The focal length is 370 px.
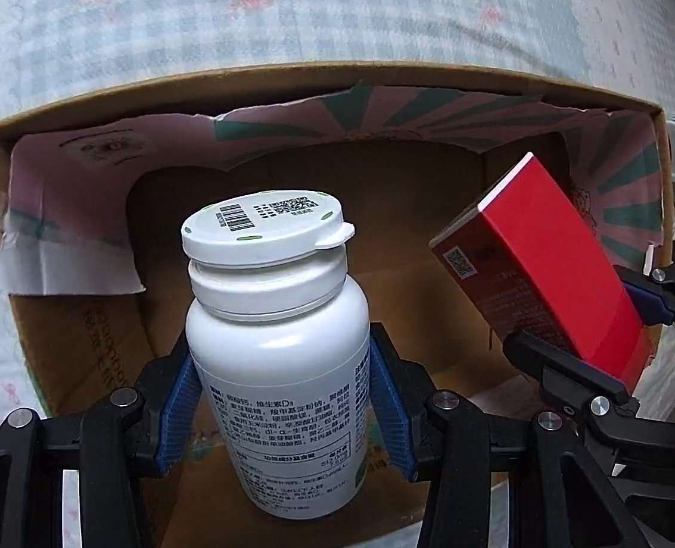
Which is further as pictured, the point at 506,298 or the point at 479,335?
the point at 479,335

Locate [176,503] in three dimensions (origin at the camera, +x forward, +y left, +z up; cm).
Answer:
(13.1, 6.8, -10.7)

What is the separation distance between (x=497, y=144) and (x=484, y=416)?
0.160 meters

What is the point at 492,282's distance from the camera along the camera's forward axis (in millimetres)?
115

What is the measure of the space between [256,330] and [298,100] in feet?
0.201

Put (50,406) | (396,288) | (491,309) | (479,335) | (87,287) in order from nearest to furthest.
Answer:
(50,406) → (87,287) → (491,309) → (396,288) → (479,335)

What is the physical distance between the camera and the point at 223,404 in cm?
8.5

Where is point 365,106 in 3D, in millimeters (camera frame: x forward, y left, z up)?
(111, -10, 54)

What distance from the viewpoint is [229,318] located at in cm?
7.7

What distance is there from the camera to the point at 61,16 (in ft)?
0.385

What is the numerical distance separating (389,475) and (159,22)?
0.806ft

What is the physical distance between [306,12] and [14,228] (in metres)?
0.171

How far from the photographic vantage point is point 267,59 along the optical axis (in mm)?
158

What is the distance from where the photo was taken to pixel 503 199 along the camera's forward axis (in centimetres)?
10.5

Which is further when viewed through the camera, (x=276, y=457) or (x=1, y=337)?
(x=1, y=337)

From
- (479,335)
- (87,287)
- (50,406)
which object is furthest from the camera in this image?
(479,335)

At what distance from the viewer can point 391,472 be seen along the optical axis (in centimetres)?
14.9

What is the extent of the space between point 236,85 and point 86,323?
3.65 inches

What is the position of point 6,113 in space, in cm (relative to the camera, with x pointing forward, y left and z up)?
(12.0, 17.4, 8.2)

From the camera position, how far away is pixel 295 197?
92 millimetres

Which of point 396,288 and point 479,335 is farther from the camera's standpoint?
point 479,335

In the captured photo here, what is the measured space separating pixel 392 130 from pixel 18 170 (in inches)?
5.66

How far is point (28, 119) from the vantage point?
6.1 cm
